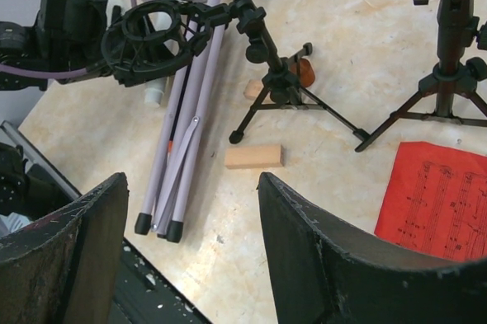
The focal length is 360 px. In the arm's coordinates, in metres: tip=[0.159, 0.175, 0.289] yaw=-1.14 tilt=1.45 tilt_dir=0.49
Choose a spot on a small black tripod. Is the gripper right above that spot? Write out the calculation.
Small black tripod: at (453, 78)
Where the gripper would land: (326, 281)
Offset right in the image ≈ 0.150 m
Offset up in the image ≈ 0.133 m
Image right, in the arm's axes = (cos(yaw), sin(yaw)) = (cos(-1.14), sin(-1.14)) = (0.418, -0.909)
Image up, in the arm's axes = (-sin(yaw), cos(yaw)) = (0.909, 0.418)
Move = offset right × image right + offset up × image up = 0.150 × (0.418, -0.909) + 0.133 × (0.909, 0.418) = (0.184, -0.081) m
Goal = tip + move = (0.159, 0.175) + (0.184, -0.081) = (0.343, 0.094) m
Distance to move = √(0.184² + (-0.081)²) = 0.201 m
Lined up (within 0.02 m)? 0.201 ≥ 0.02, so no
